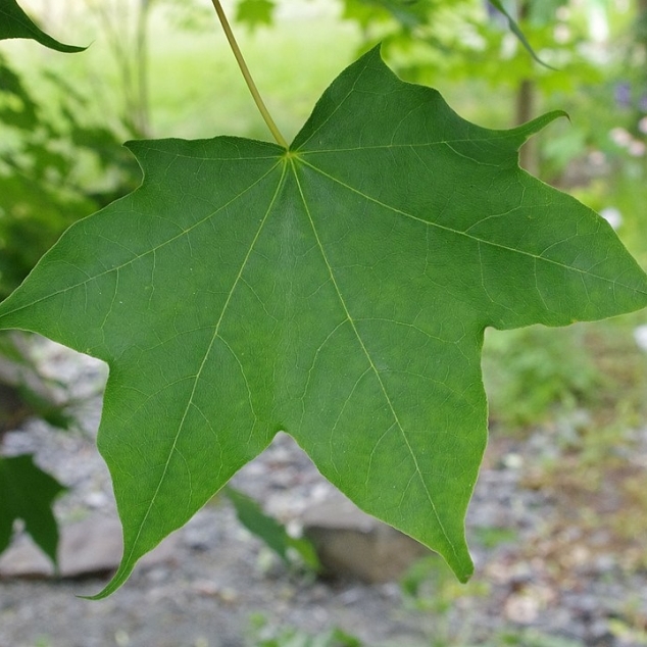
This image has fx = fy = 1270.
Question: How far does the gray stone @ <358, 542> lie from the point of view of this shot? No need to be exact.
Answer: About 98in

